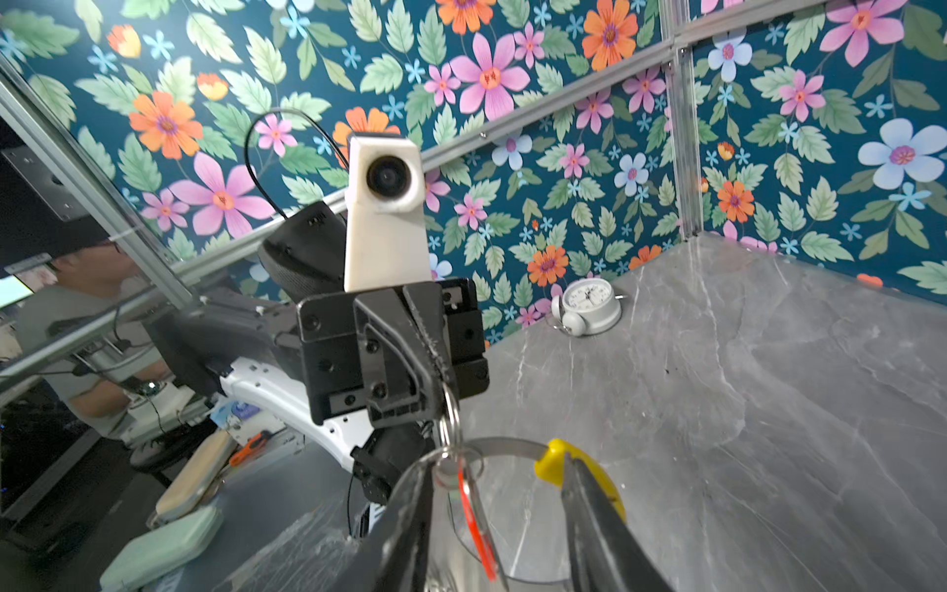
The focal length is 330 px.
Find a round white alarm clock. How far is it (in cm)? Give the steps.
Position in the image: (587, 309)
Opposite edges: (558, 319), (615, 295)
Span in the image = sqrt((615 - 558)**2 + (319 - 295)**2) = 62 px
Physical span ~ 11.7 cm
Depth = focal length * physical span / span in the image = 330 * 11.7 / 62 = 62.3 cm
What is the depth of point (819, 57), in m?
0.486
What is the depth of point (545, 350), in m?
0.669
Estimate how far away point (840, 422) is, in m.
0.386
